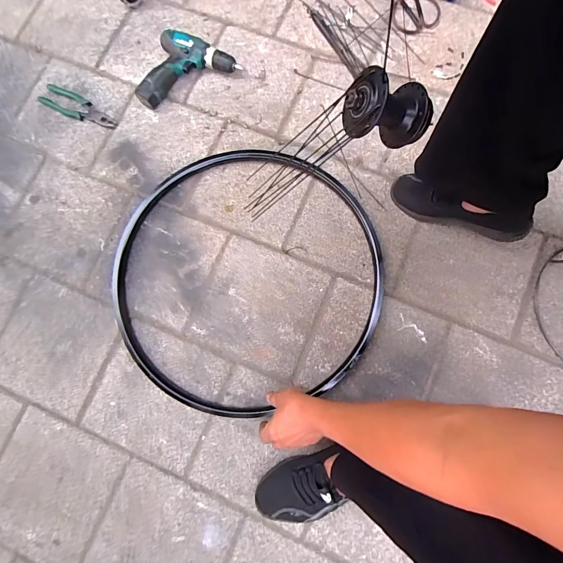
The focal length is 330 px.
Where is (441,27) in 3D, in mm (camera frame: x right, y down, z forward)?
(392, -623, 820)

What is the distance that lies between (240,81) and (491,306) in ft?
2.52

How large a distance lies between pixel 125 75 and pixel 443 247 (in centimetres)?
85.9

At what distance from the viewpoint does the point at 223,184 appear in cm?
77.1

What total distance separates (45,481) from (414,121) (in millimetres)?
882

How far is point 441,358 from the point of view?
0.67 metres

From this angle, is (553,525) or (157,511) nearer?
(553,525)

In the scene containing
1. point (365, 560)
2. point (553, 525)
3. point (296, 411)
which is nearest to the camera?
point (553, 525)

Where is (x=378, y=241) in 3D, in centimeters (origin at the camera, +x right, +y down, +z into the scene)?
(20.9, -8.6, 72.2)

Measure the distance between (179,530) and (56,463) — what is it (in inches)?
10.89

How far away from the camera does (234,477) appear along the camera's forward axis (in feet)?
2.13

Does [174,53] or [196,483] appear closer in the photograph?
[196,483]

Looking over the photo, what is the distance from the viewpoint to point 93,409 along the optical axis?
68.2 centimetres

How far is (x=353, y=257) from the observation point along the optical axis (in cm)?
72.2

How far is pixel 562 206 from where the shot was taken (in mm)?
714

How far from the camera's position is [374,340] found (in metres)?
0.69

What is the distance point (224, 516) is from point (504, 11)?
853 mm

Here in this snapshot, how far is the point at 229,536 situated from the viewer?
0.63 m

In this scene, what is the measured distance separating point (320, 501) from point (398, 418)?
0.33 metres

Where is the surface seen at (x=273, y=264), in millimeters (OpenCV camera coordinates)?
(-18, -37, 727)

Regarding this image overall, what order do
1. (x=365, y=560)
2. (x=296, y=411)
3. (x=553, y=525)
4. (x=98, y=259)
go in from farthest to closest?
(x=98, y=259) → (x=365, y=560) → (x=296, y=411) → (x=553, y=525)

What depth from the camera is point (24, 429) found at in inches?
26.67

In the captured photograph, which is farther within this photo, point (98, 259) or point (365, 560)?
point (98, 259)
